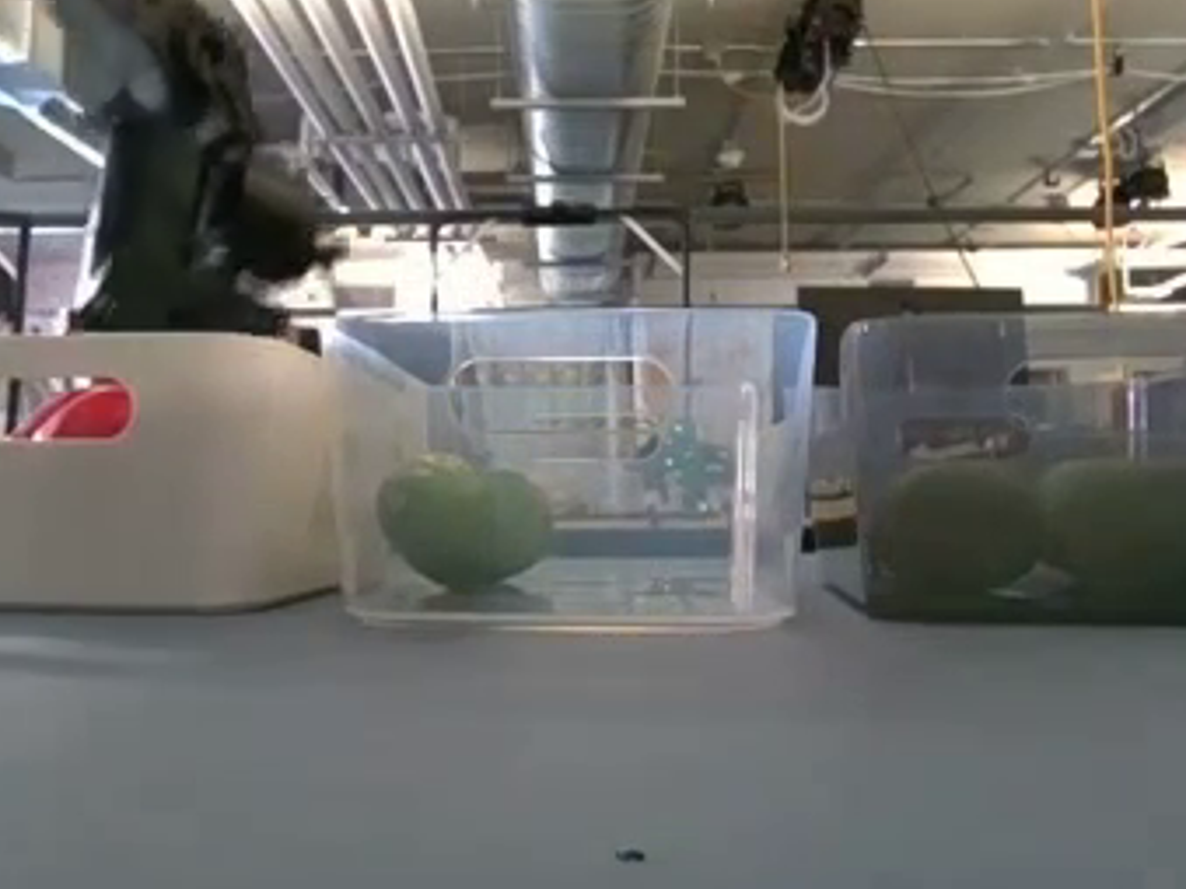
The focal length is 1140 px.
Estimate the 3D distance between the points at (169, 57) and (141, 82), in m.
0.025
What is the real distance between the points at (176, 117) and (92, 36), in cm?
6.1
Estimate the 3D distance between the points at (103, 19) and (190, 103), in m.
0.062
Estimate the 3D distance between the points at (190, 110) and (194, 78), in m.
0.019
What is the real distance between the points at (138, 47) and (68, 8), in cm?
4.5
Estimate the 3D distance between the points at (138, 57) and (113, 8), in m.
0.028
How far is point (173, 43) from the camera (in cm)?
64.0
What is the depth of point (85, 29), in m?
0.636
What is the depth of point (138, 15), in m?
0.629
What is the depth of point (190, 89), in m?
0.647
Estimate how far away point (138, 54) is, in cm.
63.2
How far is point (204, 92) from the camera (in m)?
0.660
